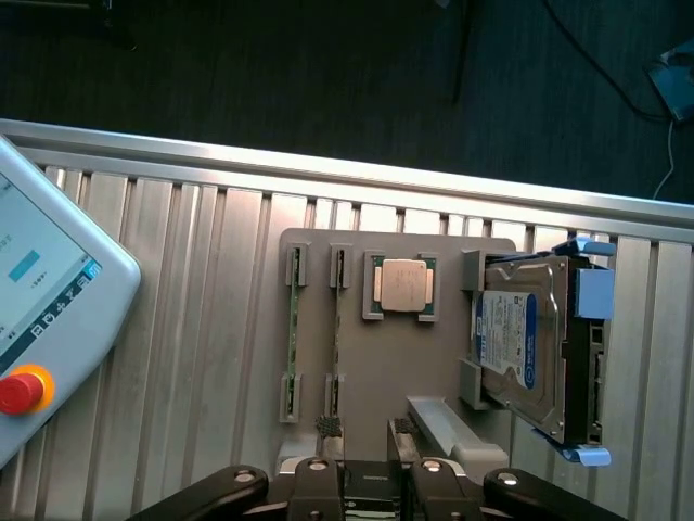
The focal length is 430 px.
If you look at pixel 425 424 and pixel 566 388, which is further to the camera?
pixel 425 424

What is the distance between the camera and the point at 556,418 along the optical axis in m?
0.230

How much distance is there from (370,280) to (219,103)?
1.034 metres

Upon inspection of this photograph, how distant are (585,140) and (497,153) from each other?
0.917 ft

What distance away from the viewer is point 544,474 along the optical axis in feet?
1.253

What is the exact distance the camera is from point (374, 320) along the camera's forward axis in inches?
14.57

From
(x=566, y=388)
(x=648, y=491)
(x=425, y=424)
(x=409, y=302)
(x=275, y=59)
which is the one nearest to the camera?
(x=566, y=388)

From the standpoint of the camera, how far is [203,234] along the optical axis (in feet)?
1.234

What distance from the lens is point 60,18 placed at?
1.191 meters

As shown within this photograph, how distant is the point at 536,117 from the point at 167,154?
1.198 meters

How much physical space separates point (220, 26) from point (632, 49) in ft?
4.105

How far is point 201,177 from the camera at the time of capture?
0.377 meters

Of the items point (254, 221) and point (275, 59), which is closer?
point (254, 221)

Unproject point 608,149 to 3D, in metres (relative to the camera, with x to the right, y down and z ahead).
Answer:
(0.793, -0.351, 1.276)

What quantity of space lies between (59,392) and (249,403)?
0.147m

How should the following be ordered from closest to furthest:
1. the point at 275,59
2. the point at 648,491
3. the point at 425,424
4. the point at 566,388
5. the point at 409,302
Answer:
the point at 566,388 → the point at 425,424 → the point at 409,302 → the point at 648,491 → the point at 275,59

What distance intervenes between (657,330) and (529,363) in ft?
0.713

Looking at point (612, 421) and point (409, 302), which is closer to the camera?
point (409, 302)

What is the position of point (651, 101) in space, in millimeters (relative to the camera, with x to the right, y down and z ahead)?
(938, -504, 1298)

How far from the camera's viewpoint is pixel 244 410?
37.0cm

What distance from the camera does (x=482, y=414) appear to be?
371 millimetres

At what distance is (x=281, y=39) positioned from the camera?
1.226m

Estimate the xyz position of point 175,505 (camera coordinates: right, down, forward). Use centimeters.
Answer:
(-3.5, 4.9, 8.7)
